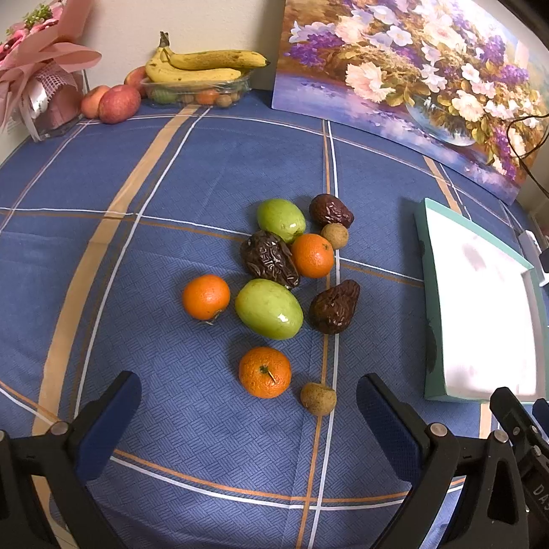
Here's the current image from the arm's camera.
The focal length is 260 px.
[request] For a 8.4 cm opening, is the orange at (264, 366) narrow enough?
[reply] Yes
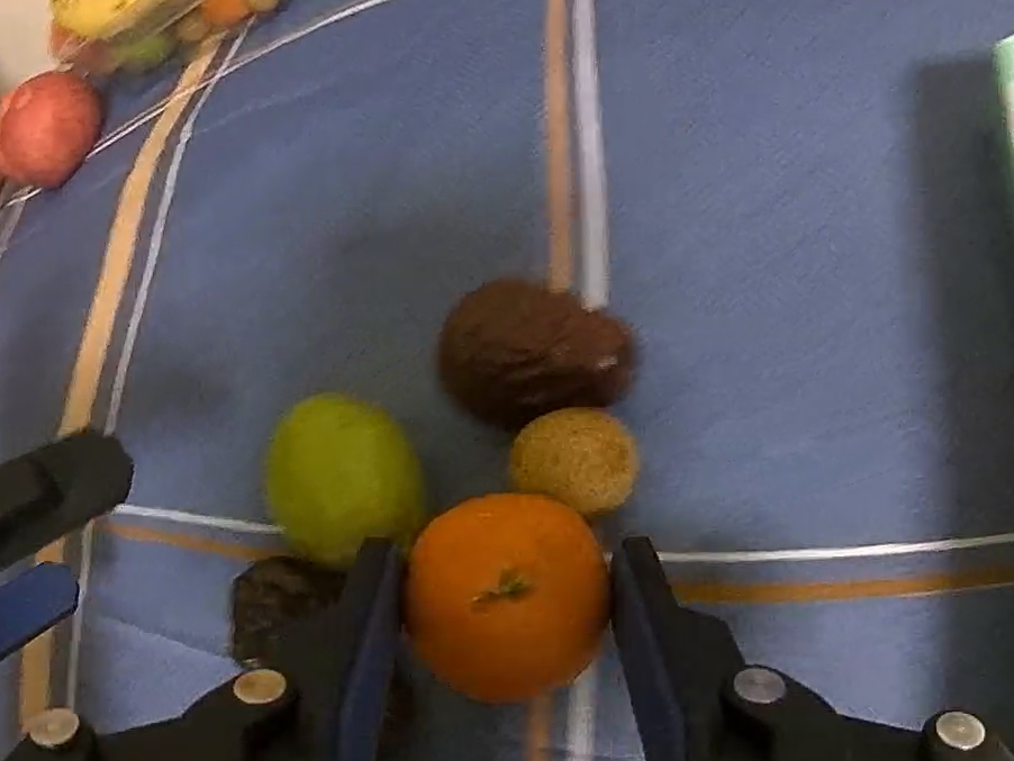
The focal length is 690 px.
[request] For a 10 cm opening, is the brown fruit at (524, 351) narrow enough?
[reply] Yes
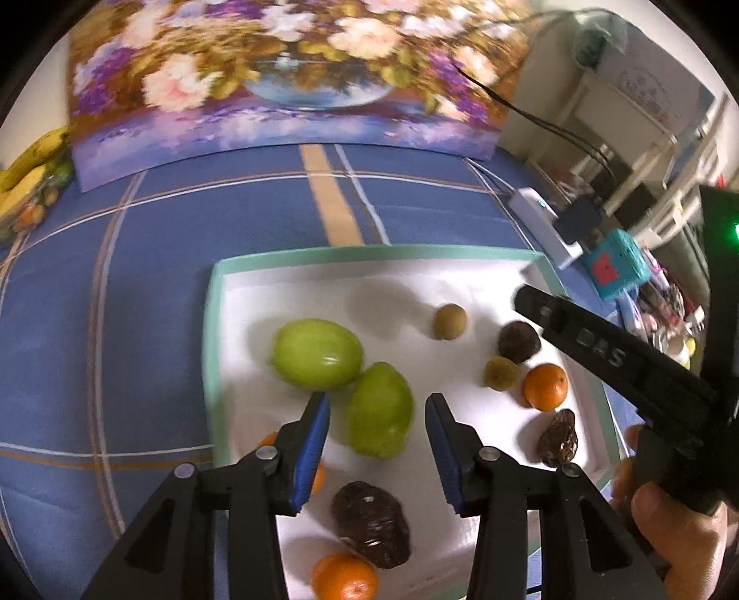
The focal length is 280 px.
[request] For a 5 cm opening, is the green fruit at (381, 403) narrow enough?
[reply] Yes
